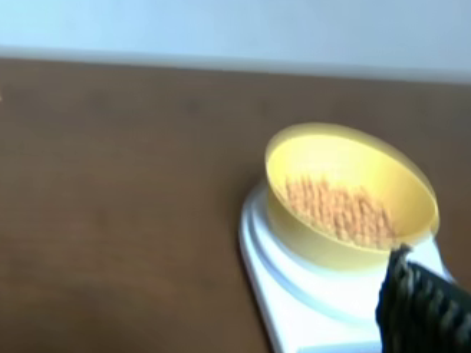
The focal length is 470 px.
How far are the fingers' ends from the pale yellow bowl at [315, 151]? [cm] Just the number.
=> 29.6
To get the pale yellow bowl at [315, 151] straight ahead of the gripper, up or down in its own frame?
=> down
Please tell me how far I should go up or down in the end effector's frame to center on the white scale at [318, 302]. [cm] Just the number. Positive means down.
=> 16.3
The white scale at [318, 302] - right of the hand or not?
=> Yes
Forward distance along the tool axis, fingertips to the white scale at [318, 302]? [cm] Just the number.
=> 14.7
